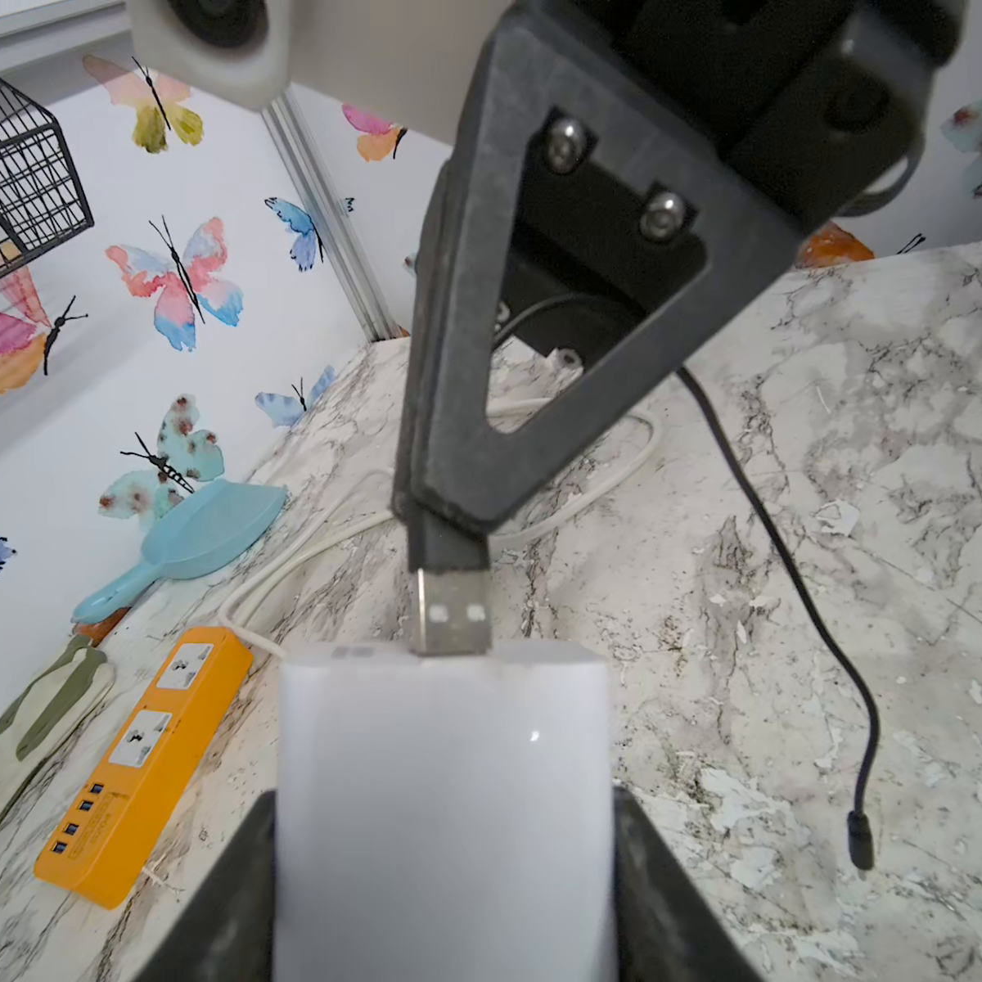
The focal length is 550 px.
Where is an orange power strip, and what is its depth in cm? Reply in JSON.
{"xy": [97, 850], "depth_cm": 30.2}
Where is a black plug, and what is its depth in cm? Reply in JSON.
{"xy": [861, 844], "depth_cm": 21.0}
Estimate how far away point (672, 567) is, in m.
0.332
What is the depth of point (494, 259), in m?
0.079
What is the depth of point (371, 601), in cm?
40.7
